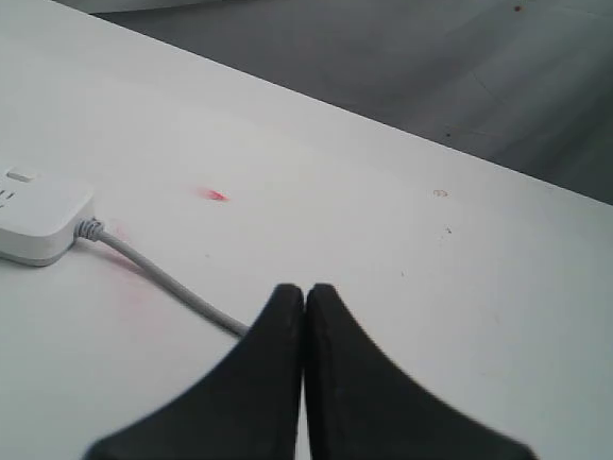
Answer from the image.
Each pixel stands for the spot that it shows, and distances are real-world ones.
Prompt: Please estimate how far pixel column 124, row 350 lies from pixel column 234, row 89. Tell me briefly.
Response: Around 16.1 inches.

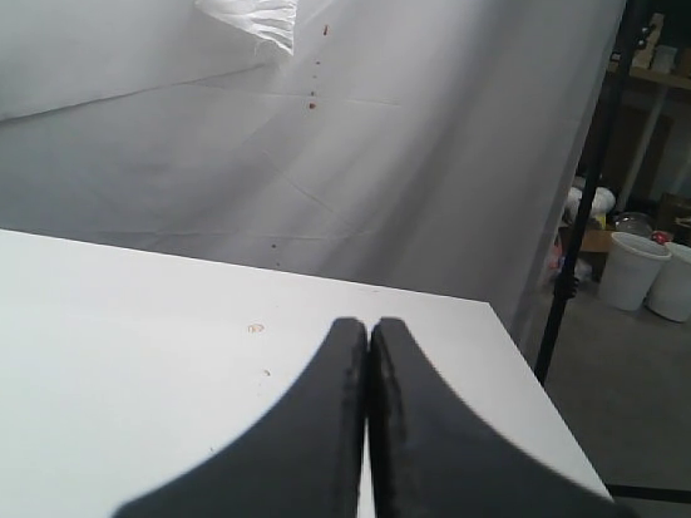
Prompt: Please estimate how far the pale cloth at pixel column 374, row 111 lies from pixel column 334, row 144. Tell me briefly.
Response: Around 3.4 inches.

